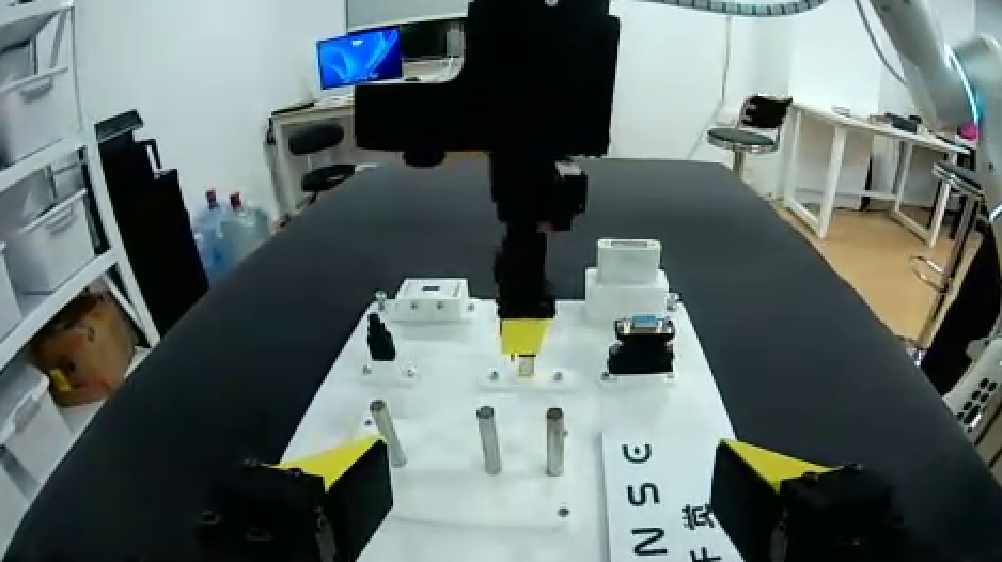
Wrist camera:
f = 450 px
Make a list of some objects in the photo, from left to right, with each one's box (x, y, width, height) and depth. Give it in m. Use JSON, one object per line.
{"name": "computer monitor", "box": [316, 28, 88, 62], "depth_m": 2.549}
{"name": "white connector block", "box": [385, 278, 87, 45], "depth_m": 0.325}
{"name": "metal peg", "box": [476, 406, 26, 68], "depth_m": 0.188}
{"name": "metal peg", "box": [547, 408, 19, 69], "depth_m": 0.189}
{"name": "white connector block", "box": [585, 239, 86, 86], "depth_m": 0.320}

